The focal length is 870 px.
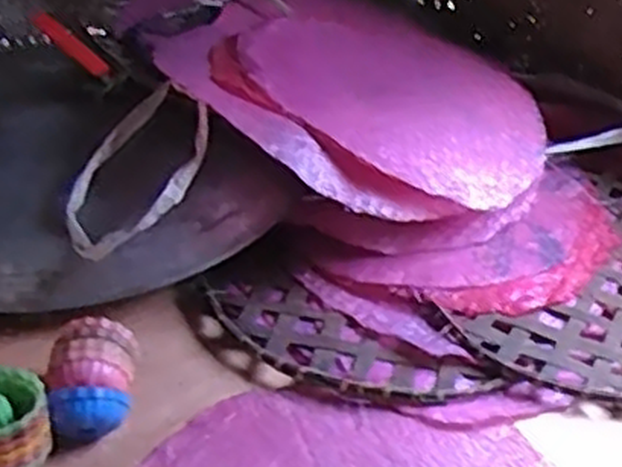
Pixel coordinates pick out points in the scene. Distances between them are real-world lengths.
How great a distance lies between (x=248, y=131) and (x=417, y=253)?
20.7 centimetres

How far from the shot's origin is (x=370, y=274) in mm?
834

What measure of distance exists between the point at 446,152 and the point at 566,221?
0.545 feet

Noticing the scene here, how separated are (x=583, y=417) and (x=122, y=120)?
488mm

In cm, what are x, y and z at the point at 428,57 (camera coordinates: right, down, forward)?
(13.8, -20.3, 100.7)

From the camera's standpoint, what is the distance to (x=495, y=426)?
2.319 feet

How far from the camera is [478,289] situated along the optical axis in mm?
811

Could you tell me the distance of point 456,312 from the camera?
79.2 centimetres

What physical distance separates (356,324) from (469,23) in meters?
0.816

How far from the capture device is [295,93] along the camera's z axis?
86.3cm

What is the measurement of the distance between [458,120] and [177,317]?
0.342m

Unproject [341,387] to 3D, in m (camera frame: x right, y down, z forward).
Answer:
(0.028, 0.129, 0.736)

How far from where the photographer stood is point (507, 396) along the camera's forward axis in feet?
2.395

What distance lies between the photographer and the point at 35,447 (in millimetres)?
660

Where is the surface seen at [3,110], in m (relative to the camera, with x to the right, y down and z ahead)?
(-0.305, -0.124, 0.967)

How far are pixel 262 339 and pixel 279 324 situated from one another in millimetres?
30

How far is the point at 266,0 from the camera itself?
42.12 inches

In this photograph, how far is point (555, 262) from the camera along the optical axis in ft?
2.804
